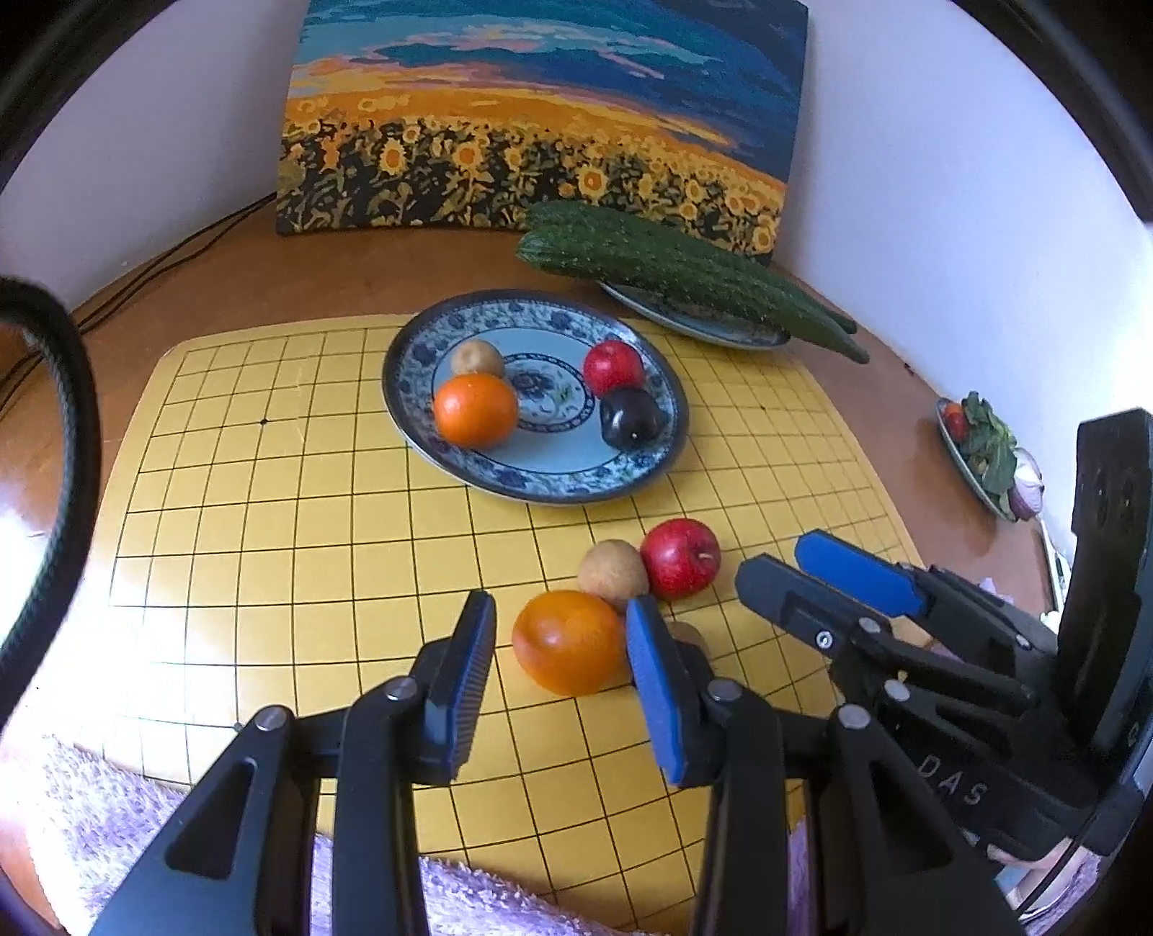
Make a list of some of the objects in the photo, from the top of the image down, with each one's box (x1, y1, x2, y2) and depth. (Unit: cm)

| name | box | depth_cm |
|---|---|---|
| green cucumber | [526, 200, 858, 334] | 26.2 |
| green cucumber | [517, 222, 869, 363] | 23.6 |
| blue patterned plate | [600, 283, 790, 351] | 29.0 |
| blue patterned plate | [382, 290, 689, 504] | 19.2 |
| yellow grid board | [76, 316, 917, 933] | 14.4 |
| brown kiwi | [450, 339, 504, 377] | 18.6 |
| red apple | [582, 340, 645, 397] | 19.6 |
| orange fruit | [433, 373, 518, 449] | 16.1 |
| red apple | [640, 518, 721, 600] | 14.9 |
| brown kiwi | [577, 539, 649, 611] | 14.5 |
| orange fruit | [512, 590, 628, 696] | 12.2 |

